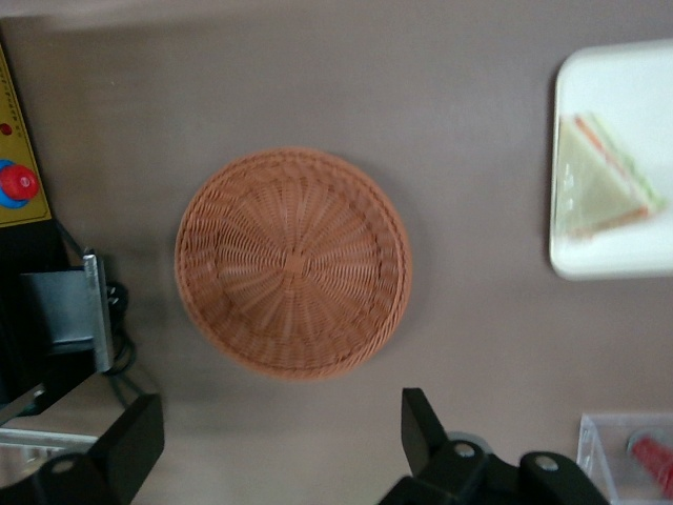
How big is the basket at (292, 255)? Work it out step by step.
True size ≈ 28.8 cm
Edge pixels: (176, 263), (410, 263)
Size in the image = 410 − 176 = 234 px
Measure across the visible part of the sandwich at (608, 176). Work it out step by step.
True size ≈ 10.4 cm
Edge pixels: (555, 176), (644, 176)
Size in the image = 644 − 555 = 89 px
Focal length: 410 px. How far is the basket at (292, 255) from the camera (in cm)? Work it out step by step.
Depth = focal length × true size ÷ size in the image = 410 × 28.8 ÷ 234 = 50.5 cm
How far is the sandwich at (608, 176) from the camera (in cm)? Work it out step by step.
Depth = focal length × true size ÷ size in the image = 410 × 10.4 ÷ 89 = 47.9 cm
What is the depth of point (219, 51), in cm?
50.0
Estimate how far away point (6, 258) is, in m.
0.49
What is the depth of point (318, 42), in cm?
48.8
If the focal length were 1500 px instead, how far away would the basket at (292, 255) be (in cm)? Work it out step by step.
Depth = focal length × true size ÷ size in the image = 1500 × 28.8 ÷ 234 = 184.6 cm
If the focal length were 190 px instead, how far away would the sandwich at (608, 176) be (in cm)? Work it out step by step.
Depth = focal length × true size ÷ size in the image = 190 × 10.4 ÷ 89 = 22.2 cm
